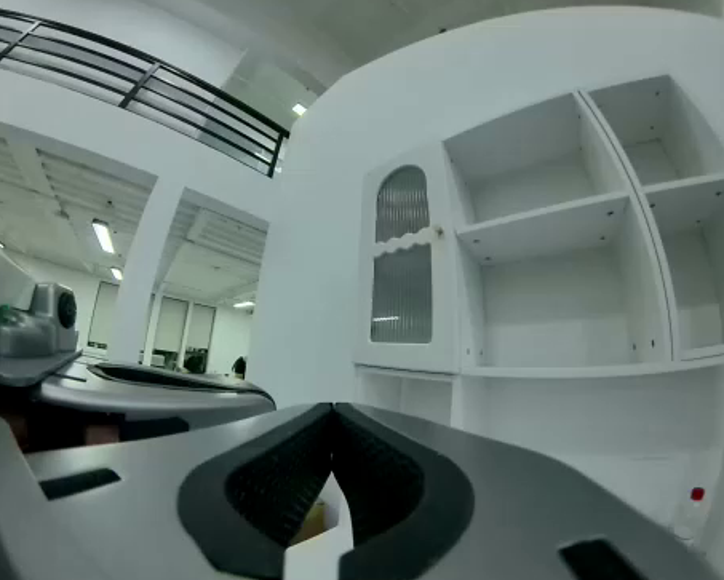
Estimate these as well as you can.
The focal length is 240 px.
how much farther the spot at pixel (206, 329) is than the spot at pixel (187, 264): 2.38m.
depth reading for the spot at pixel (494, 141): 0.61m.
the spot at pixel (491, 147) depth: 0.64m.
